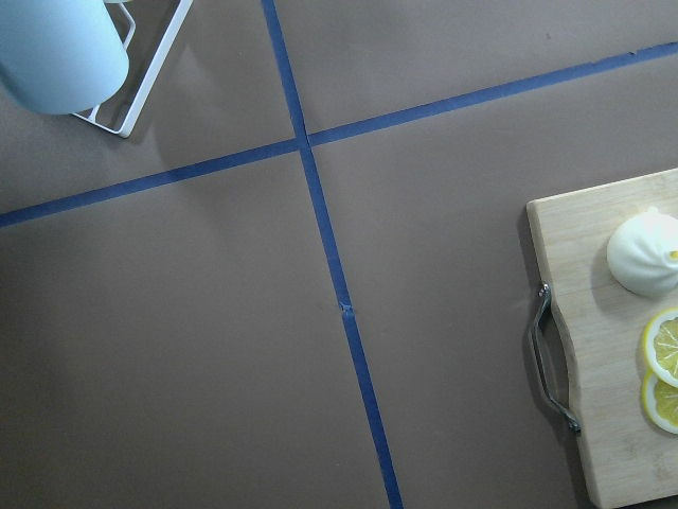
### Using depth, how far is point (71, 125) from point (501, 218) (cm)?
34.6 cm

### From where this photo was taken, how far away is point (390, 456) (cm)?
38.6 cm

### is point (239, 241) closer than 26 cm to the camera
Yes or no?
no

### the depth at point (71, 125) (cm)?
38.8 cm

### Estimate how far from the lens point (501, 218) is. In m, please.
0.385 m

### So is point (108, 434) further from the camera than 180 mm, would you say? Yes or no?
yes

